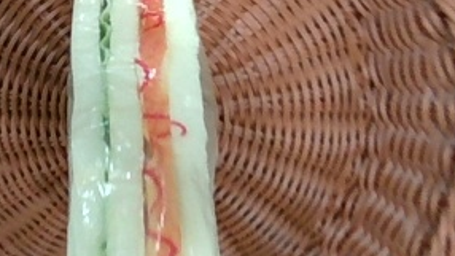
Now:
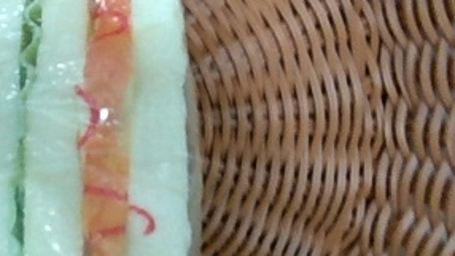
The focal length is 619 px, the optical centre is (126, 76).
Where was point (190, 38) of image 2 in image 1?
[238, 50]
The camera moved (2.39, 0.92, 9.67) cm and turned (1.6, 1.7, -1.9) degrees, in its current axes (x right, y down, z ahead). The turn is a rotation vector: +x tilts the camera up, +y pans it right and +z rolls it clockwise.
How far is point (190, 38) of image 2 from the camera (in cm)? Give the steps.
In image 1: (238, 50)
Lens distortion: small
Without the rotation = (238, 50) rotated by (-1.6, -1.7, 1.9) degrees = (220, 71)
Disparity in y = 71 - 38 = 33 px
Pixels from centre = 71 - 76 = -5 px
Depth = (focal length * move down - pixels from centre * move ahead) / disparity = (619 * 0.92 - (-5) * 9.67) / 33 = (569.48 - (-48.35)) / 33 = 617.83 / 33 = 18.7 cm
